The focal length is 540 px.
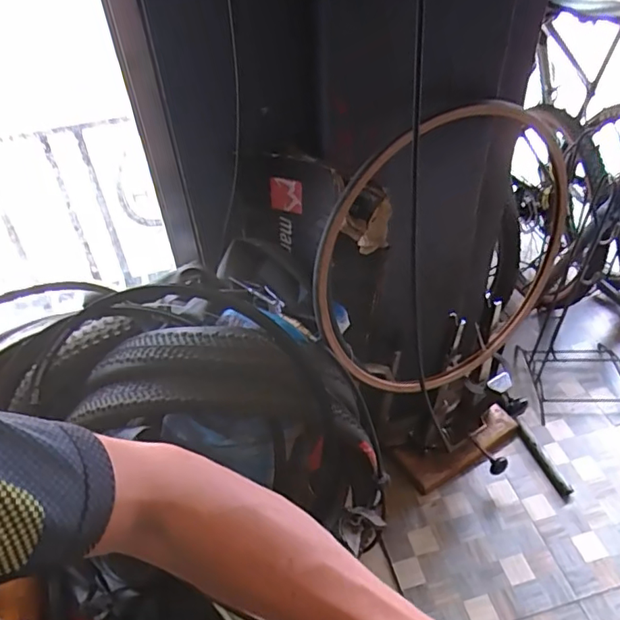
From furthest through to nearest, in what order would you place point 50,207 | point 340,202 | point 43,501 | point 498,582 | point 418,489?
point 418,489
point 498,582
point 50,207
point 340,202
point 43,501

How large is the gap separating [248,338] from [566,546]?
0.992 meters

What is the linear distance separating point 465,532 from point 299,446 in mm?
571

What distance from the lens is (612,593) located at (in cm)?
124.5

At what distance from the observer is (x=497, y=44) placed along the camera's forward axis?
0.931 m

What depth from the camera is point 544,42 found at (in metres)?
1.999

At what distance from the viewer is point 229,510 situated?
1.128ft

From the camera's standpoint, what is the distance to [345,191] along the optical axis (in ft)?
3.067

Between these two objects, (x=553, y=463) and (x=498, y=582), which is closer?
(x=498, y=582)

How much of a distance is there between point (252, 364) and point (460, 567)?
2.617 feet

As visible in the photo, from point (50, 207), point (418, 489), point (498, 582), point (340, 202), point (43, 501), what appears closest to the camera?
point (43, 501)

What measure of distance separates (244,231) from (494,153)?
21.47 inches

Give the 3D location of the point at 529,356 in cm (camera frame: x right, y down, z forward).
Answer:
(70.8, 15.1, 172.6)

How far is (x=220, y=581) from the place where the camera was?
0.355m

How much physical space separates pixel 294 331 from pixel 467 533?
2.520ft

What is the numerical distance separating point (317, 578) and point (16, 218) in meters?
1.100

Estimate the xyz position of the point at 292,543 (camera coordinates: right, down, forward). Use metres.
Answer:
(-0.011, 0.154, 0.353)

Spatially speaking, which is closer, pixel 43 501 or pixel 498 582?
pixel 43 501

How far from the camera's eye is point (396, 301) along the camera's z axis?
1273mm

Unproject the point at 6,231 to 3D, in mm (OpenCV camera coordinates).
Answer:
(-670, -174, 1184)

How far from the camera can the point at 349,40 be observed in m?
0.914

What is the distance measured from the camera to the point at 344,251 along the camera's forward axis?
104.9 cm

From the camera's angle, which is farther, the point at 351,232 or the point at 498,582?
the point at 498,582
